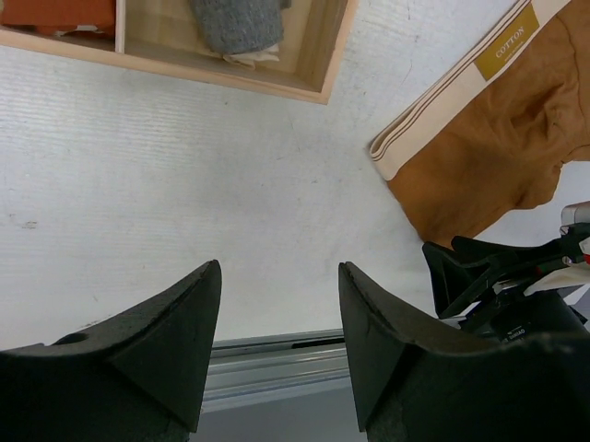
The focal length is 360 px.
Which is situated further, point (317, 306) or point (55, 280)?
point (317, 306)

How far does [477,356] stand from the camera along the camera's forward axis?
0.042 meters

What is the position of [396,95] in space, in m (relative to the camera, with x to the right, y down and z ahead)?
(0.083, -0.103, 0.287)

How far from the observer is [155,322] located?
0.084 m

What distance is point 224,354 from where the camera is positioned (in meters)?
0.397

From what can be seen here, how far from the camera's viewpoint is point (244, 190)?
288mm

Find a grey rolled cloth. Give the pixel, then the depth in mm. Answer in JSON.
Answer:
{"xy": [239, 23], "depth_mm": 187}

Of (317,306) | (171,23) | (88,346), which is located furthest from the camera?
(317,306)

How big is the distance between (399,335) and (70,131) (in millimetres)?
233

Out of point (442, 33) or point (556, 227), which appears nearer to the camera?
point (442, 33)

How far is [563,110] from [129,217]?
0.396 m

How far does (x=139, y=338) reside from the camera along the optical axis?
73mm

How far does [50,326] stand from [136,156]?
170mm

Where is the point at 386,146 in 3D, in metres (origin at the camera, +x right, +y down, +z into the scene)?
(0.080, -0.067, 0.310)

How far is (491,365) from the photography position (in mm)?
41

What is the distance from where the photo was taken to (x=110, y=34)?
0.175 metres

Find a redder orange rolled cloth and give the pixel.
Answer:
[55,12]

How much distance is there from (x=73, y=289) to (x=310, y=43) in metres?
0.254

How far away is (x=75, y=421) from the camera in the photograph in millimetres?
56
